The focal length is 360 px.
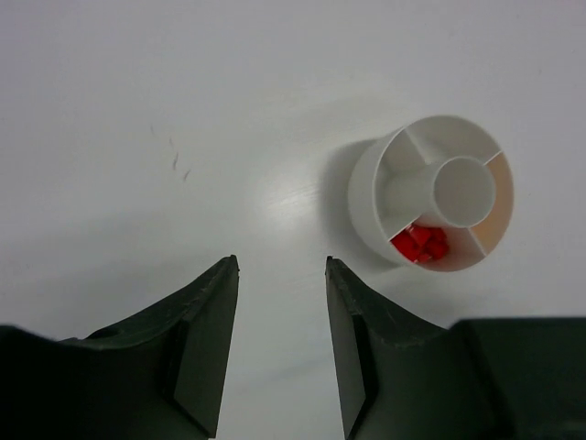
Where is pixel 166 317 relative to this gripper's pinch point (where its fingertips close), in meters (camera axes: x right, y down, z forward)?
(-0.024, 0.004, -0.065)

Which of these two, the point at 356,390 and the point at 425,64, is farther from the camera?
the point at 425,64

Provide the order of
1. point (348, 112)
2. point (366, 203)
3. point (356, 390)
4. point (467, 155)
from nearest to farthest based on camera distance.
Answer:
point (356, 390), point (366, 203), point (467, 155), point (348, 112)

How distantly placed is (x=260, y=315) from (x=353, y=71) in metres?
0.295

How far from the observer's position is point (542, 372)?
0.031m

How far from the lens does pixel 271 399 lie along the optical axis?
392mm

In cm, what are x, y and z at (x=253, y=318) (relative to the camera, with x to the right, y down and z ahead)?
(-4.7, 10.6, 38.8)

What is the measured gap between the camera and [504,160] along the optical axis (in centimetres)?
34.6

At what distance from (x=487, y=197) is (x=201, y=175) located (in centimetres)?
27.8

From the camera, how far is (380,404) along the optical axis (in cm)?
6.2

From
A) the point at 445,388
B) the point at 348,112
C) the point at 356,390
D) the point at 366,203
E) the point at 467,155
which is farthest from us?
the point at 348,112

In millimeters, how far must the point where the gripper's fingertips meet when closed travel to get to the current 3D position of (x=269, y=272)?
246

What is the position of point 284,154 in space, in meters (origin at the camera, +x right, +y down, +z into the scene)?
(-0.013, -0.073, 0.395)

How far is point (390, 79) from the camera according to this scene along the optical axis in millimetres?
421

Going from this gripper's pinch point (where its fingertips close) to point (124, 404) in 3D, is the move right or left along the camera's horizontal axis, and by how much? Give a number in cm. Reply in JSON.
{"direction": "left", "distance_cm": 2.2}

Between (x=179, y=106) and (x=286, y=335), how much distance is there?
10.60 inches

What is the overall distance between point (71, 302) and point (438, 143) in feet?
1.356

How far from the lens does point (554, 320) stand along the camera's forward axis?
3.4cm

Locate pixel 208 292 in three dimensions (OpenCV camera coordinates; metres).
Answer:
(-0.026, 0.021, 0.105)

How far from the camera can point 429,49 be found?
1.417 feet

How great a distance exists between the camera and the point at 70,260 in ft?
1.154

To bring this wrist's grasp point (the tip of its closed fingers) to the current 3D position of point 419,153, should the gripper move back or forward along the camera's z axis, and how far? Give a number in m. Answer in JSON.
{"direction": "forward", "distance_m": 0.179}

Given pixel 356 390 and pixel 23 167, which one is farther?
pixel 23 167

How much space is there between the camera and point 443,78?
43.5 cm

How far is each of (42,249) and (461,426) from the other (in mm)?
407

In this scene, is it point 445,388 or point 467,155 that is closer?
point 445,388

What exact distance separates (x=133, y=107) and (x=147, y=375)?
1.183ft
